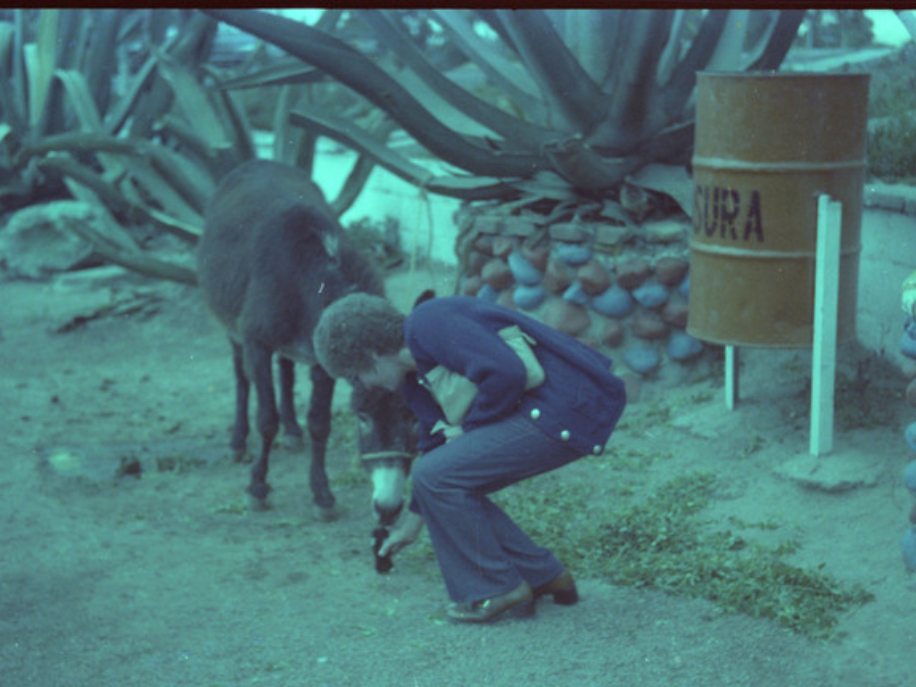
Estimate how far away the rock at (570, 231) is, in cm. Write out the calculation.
Edges: (548, 232), (591, 232)
Actual span ≈ 22.2 cm
Span in pixels = 591 - 548 = 43 px
Focal length ≈ 1280 px
Depth = focal length * actual span / span in pixels = 1280 * 22.2 / 43 = 660.8 cm
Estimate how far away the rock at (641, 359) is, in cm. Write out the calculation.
Edges: (622, 357), (661, 357)
Actual span ≈ 19.8 cm
Span in pixels = 661 - 622 = 39 px
Depth = focal length * actual span / span in pixels = 1280 * 19.8 / 39 = 649.8 cm
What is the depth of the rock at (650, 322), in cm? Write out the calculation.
Edges: (630, 326), (669, 326)
Actual span ≈ 20.1 cm
Span in pixels = 669 - 630 = 39 px
Depth = focal length * actual span / span in pixels = 1280 * 20.1 / 39 = 659.7 cm
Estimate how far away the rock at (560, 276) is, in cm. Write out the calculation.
Edges: (558, 259), (558, 294)
Actual span ≈ 18.0 cm
Span in pixels = 294 - 259 = 35 px
Depth = focal length * actual span / span in pixels = 1280 * 18.0 / 35 = 658.3 cm
